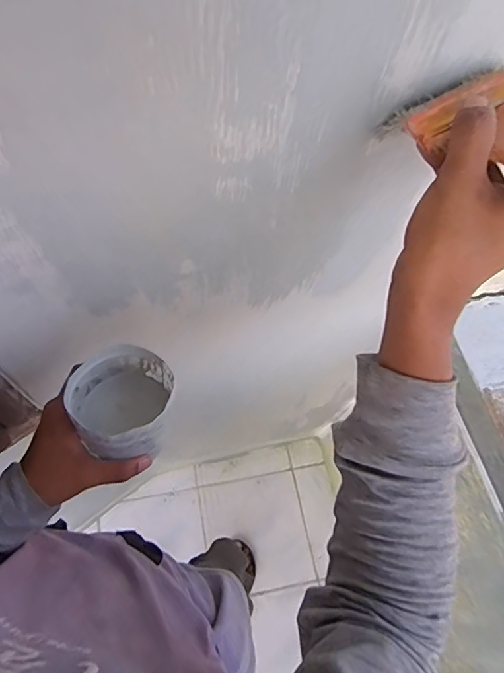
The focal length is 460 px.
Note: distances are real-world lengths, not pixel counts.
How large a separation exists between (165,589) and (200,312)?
0.930 ft

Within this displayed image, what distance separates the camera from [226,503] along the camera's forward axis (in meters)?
1.438

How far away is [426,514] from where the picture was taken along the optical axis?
0.310 metres

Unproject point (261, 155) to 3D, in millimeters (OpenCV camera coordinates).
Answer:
(6, -135, 331)

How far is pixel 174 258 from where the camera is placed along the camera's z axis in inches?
16.98

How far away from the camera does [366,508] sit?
0.326 m

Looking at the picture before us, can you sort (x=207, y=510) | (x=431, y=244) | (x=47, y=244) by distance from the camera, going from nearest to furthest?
(x=431, y=244), (x=47, y=244), (x=207, y=510)

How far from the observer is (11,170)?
0.278m

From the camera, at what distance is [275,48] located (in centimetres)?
25.4

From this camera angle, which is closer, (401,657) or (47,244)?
(401,657)

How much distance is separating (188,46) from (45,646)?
379 mm

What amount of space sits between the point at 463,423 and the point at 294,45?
0.590m

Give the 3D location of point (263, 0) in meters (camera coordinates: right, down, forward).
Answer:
(0.006, -0.177, 0.227)

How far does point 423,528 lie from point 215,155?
28.3 centimetres

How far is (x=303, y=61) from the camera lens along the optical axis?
266 millimetres

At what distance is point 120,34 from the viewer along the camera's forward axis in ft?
0.730

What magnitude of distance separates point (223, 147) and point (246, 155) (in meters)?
0.021

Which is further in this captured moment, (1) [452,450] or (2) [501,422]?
(2) [501,422]

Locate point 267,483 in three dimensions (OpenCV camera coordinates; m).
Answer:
(0.043, 0.442, 1.461)

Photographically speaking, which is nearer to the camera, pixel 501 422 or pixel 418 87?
pixel 418 87

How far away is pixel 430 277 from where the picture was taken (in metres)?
0.273

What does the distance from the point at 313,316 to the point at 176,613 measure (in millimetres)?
394

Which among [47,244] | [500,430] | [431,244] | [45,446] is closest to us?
[431,244]
